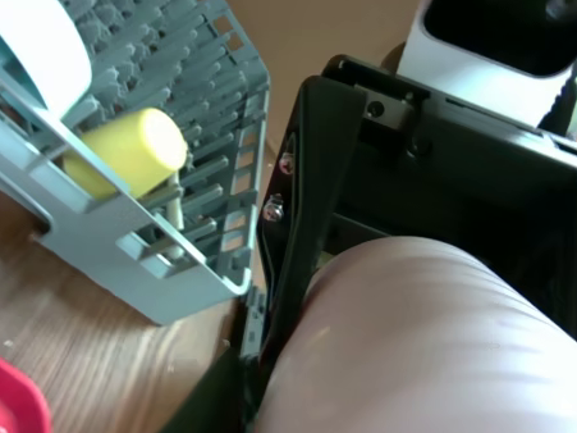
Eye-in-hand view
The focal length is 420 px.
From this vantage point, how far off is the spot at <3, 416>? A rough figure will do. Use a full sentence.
Judging by eye, the spot at <3, 416> is 0.27 meters from the camera.
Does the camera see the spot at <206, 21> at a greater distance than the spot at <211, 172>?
Yes.
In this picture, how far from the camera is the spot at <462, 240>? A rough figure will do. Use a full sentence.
From the viewpoint of this photo, the spot at <462, 240> is 0.15 meters away.
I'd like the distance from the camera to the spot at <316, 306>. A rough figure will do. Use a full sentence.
The spot at <316, 306> appears at a camera distance of 0.09 meters.
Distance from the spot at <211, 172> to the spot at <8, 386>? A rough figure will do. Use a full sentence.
As the crow flies, the spot at <8, 386> to the spot at <211, 172> is 0.31 meters.
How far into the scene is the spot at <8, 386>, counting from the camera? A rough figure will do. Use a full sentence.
The camera depth at the spot at <8, 386> is 0.27 meters.
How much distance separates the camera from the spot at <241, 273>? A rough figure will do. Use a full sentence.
The range from the camera to the spot at <241, 273> is 0.41 meters.
